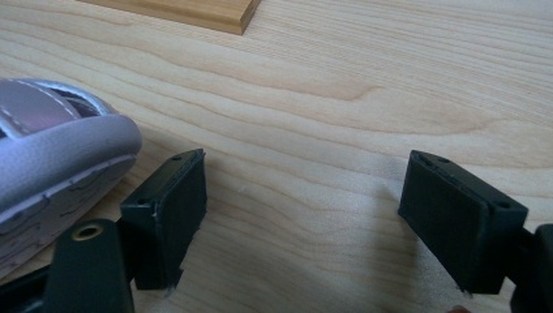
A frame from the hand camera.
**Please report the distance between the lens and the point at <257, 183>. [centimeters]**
10.9 centimeters

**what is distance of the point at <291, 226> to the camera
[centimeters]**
10.1 centimeters

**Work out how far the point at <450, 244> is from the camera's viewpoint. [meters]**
0.071 meters

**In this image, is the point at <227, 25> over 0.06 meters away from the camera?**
Yep

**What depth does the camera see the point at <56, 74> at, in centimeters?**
13.7 centimeters

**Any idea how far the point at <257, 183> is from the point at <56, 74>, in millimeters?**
115 millimeters

